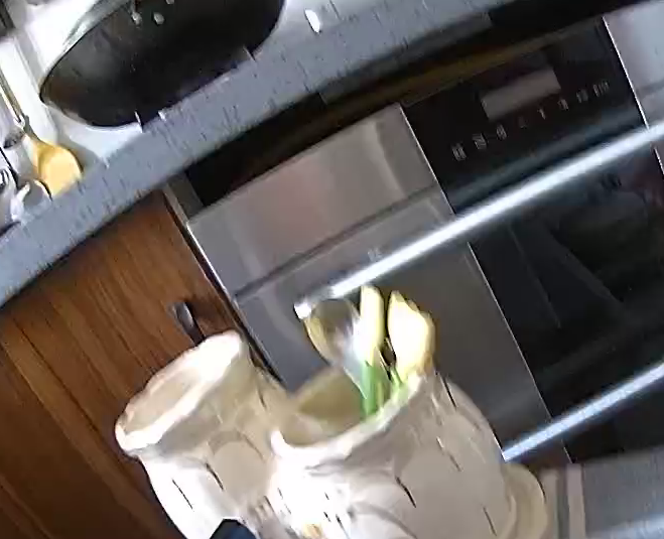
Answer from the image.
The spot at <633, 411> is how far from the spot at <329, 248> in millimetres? 344 millimeters.
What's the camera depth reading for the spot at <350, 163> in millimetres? 505 millimeters.
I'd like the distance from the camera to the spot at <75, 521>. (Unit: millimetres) 587 millimeters.
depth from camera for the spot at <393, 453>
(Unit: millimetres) 238 millimeters.
